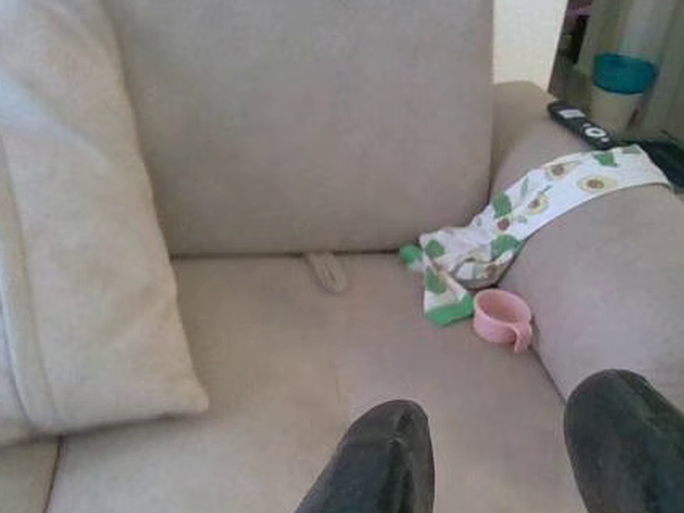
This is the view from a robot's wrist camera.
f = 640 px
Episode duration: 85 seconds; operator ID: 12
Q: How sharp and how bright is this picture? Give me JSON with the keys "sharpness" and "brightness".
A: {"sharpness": "somewhat soft", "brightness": "well lit"}
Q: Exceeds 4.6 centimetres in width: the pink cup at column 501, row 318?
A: Yes
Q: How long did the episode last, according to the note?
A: The episode lasted 85 seconds.
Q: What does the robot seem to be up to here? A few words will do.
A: Tidying items on a sofa
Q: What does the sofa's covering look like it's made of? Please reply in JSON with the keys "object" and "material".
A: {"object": "sofa covering", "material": "fabric"}
